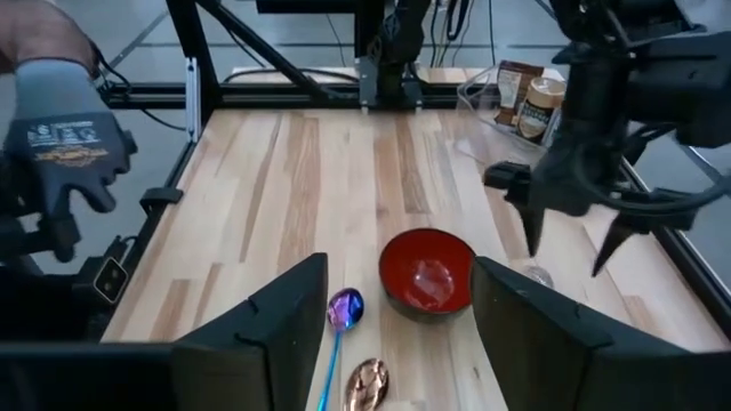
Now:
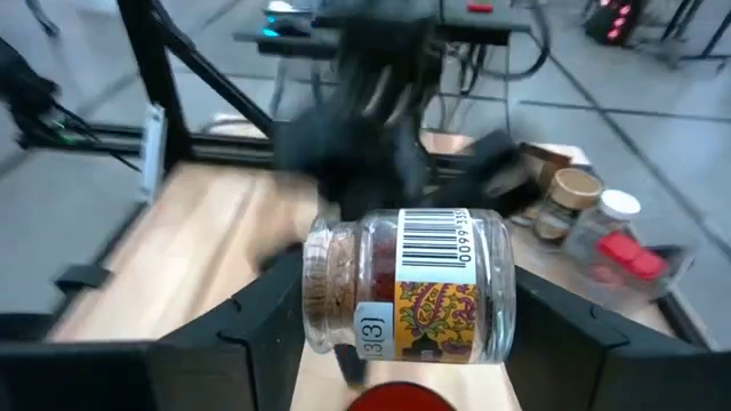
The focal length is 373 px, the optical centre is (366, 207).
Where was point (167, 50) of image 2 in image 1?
[198, 7]
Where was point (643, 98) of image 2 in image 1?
hidden
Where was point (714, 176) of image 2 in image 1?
hidden
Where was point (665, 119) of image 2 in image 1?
hidden
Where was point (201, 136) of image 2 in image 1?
[227, 85]
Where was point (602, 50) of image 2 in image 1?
out of view
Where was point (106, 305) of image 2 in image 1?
[185, 213]
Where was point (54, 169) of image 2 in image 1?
hidden
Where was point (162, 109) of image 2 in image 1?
[194, 59]
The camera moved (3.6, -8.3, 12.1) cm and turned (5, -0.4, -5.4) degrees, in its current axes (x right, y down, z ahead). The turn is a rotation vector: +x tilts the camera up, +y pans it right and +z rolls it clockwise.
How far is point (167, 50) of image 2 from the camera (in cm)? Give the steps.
In image 1: (198, 7)
Lens distortion: small
Corrected for the turn = (198, 7) rotated by (-5, 0.4, 5.4) degrees = (225, 34)
Shift in x = 225 - 167 = 58 px
Pixels from centre = 225 - 366 = -141 px
Depth = (focal length × move right - pixels from centre × move ahead) / shift = (373 × 3.6 - (-141) × 12.1) / 58 = (1342.8 - (-1706.1)) / 58 = 3048.9 / 58 = 52.6 cm
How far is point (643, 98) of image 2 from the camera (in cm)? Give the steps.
In image 1: hidden, so can't triangulate
Estimated depth ≈ 330.9 cm
